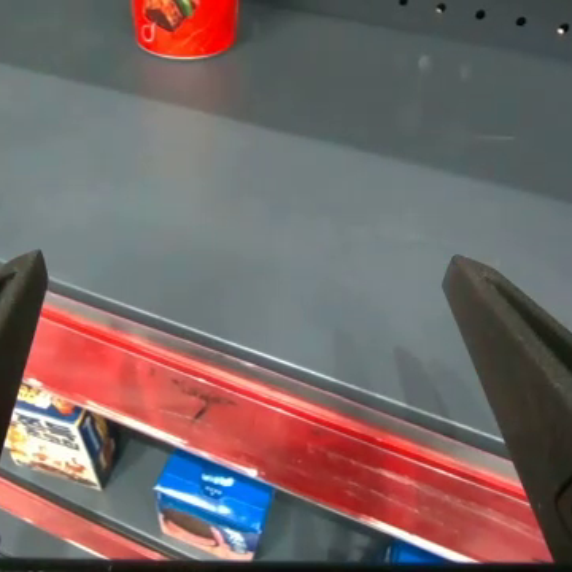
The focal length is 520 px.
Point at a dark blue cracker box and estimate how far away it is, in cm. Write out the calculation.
Pixel: (212, 501)
Edges: (155, 484), (261, 528)
Span in pixels = √((261 - 155)² + (528 - 484)²) = 115 px
True span ≈ 8.7 cm
Distance from the camera = focal length × true span / span in pixels = 520 × 8.7 / 115 = 39.3 cm
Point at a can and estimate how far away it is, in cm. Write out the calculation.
Pixel: (185, 26)
Edges: (137, 29), (235, 29)
Span in pixels = 235 - 137 = 98 px
True span ≈ 5.6 cm
Distance from the camera = focal length × true span / span in pixels = 520 × 5.6 / 98 = 29.7 cm
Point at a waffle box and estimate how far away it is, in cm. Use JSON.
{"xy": [61, 444], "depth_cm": 44.1}
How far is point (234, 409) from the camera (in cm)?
17.1
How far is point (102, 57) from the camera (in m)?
0.289
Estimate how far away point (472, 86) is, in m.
0.272
